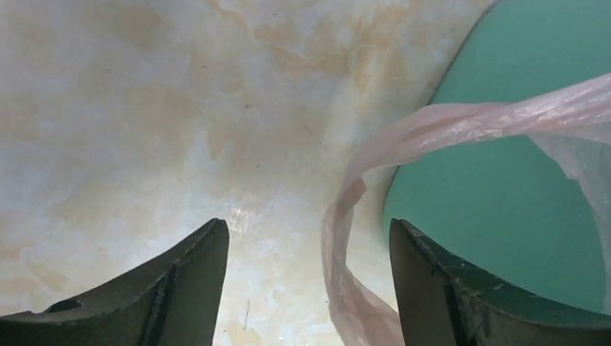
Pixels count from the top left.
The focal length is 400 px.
The depth of the spot at pixel (594, 278) is 11.6 centimetres.
In camera coordinates, the spot at pixel (211, 128) has a depth of 17.6 centimetres.
The spot at pixel (327, 200) lies at roughly 21.4 centimetres from the camera.
Along the camera's viewing axis, the spot at pixel (91, 202) is 16.6 centimetres out.
